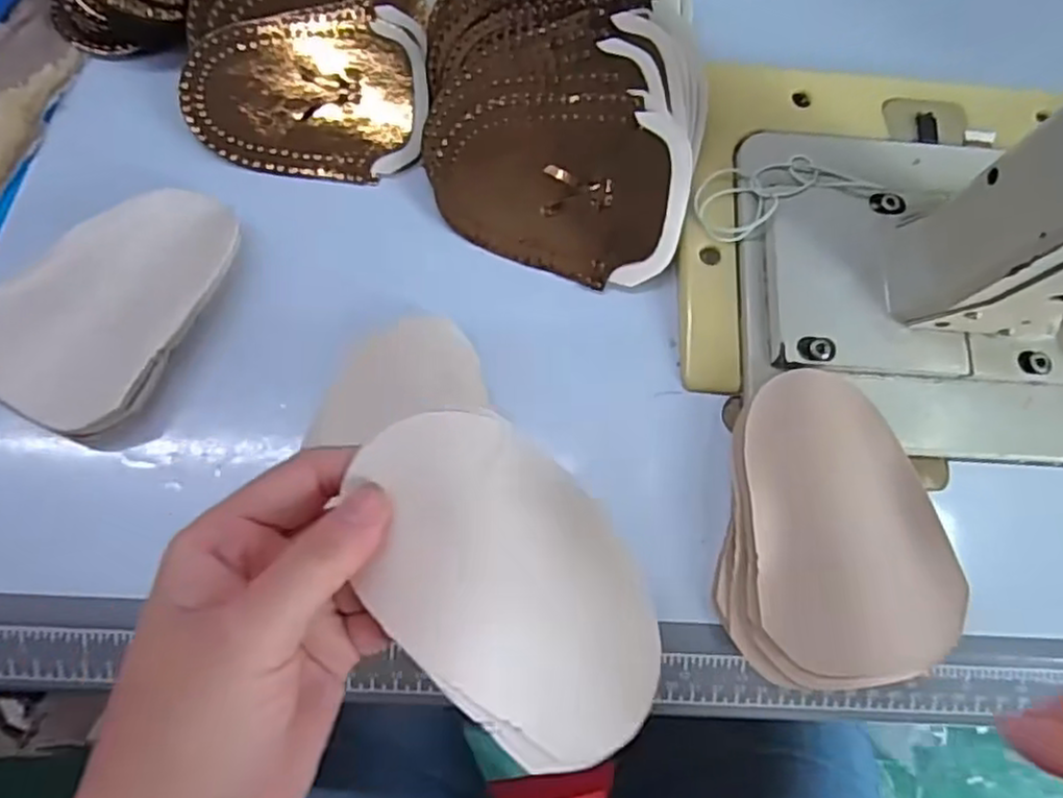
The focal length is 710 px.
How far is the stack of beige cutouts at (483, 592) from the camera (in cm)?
23.2
